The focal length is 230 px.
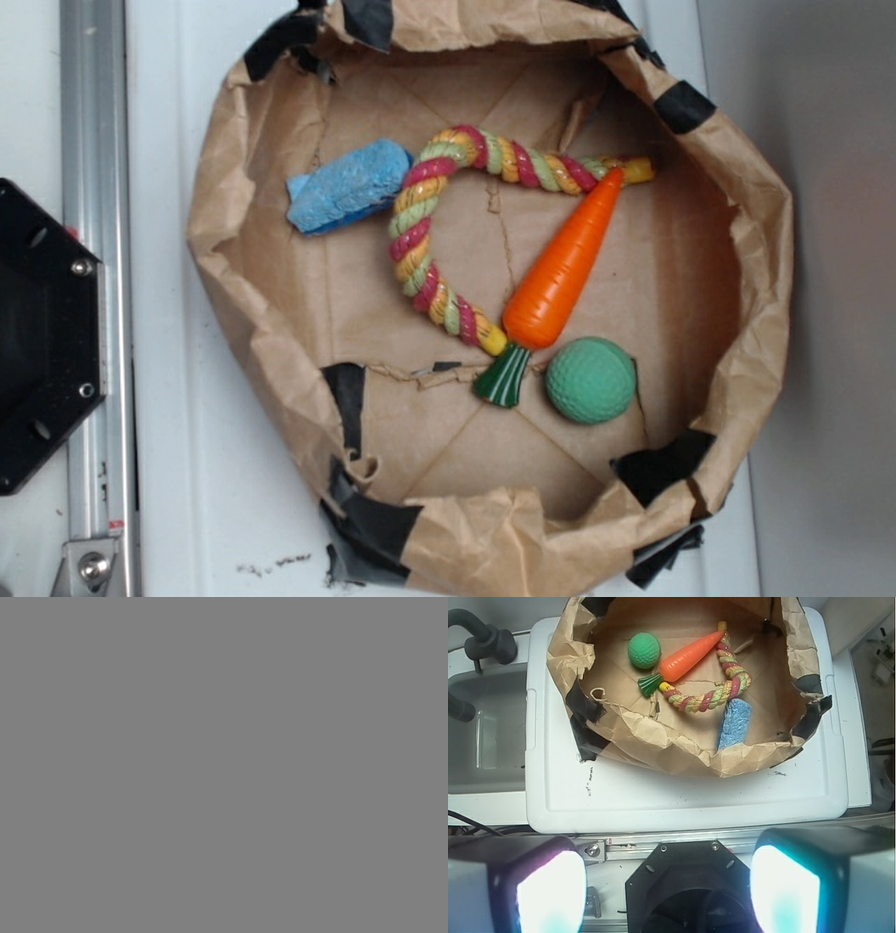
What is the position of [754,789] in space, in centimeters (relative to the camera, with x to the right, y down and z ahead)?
(11.5, 2.6, 28.2)

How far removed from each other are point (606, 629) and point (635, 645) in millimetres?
70

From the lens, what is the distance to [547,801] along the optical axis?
287 mm

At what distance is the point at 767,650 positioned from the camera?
11.37 inches

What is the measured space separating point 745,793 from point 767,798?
0.028 m

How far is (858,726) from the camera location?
287 mm

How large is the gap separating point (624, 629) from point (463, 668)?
254mm

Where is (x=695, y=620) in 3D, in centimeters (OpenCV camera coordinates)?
(4.5, -19.5, 29.5)

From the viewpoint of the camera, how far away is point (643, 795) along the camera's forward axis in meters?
0.284

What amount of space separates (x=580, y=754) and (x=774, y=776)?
0.242 meters

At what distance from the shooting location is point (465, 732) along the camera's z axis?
314 mm

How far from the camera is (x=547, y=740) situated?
11.50 inches

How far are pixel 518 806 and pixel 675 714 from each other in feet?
0.788

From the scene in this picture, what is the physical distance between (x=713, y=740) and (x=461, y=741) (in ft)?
1.166

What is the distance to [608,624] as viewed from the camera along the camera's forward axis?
0.295m

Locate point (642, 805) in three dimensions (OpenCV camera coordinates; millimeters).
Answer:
(-23, 46, 283)

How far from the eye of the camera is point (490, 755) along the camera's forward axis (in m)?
0.311

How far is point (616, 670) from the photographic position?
11.63 inches
